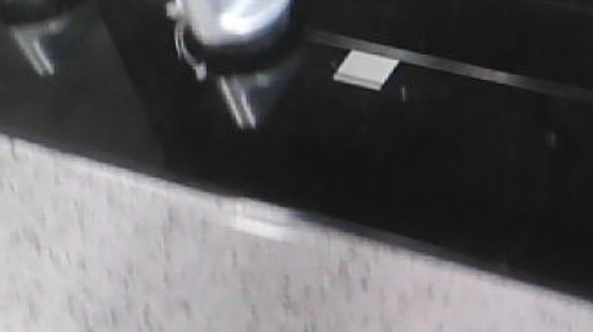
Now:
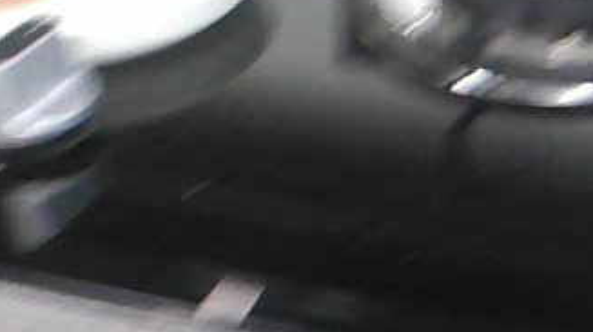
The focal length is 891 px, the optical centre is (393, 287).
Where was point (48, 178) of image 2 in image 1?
[266, 65]
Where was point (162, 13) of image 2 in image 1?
out of view
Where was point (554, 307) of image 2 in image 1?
out of view
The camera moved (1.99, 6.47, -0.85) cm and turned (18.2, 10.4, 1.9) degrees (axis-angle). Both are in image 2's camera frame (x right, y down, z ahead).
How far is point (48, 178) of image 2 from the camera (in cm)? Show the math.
Match in image 1: (266, 65)
Lens distortion: small
With the camera's turn undone = (266, 65) rotated by (-18.2, -10.4, -1.9) degrees = (97, 357)
Parallax in y = 357 - 178 = 179 px
Pixels from centre = 357 - 287 = 70 px
Depth = (focal length * move down - pixels from centre * move ahead) / parallax = (891 * 6.47 - 70 * (-0.85)) / 179 = (5764.77 - (-59.5)) / 179 = 5824.27 / 179 = 32.5 cm
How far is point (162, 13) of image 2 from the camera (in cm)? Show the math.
Match in image 1: out of view, so can't triangulate
Depth: about 37.8 cm
